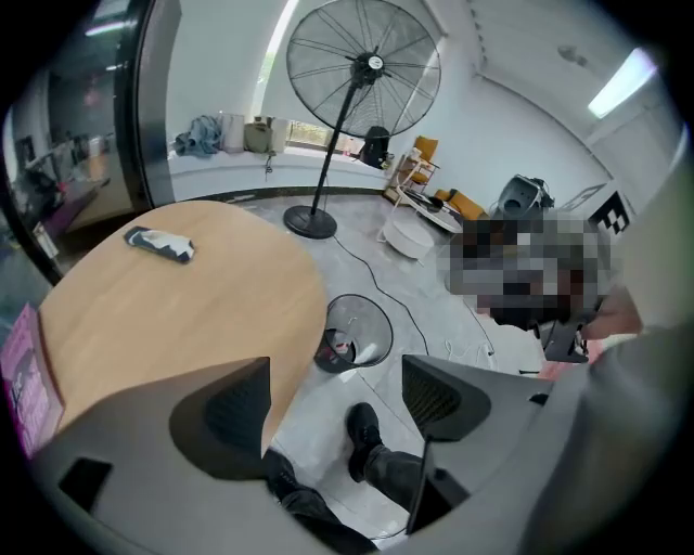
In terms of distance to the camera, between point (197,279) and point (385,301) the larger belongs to point (385,301).
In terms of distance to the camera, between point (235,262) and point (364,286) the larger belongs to point (364,286).
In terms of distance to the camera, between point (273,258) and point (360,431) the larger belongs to point (360,431).
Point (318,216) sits 1.221 meters from the camera.
